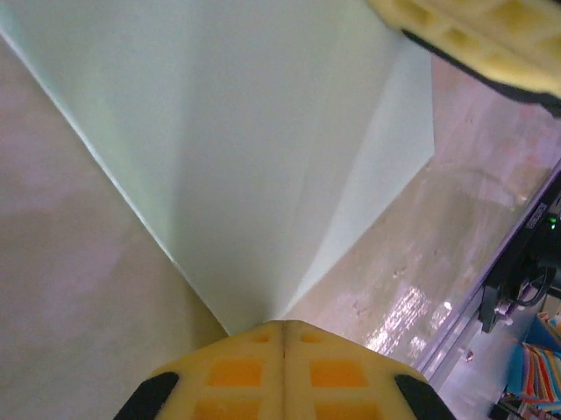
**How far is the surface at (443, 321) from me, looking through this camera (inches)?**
8.7 in.

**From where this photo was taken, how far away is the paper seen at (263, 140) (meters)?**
0.073 m.

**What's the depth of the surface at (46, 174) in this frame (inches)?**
1.9 in.

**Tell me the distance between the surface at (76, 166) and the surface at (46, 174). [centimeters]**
0.4 cm.

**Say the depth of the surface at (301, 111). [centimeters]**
7.8 cm.

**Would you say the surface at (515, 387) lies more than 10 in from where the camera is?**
Yep.

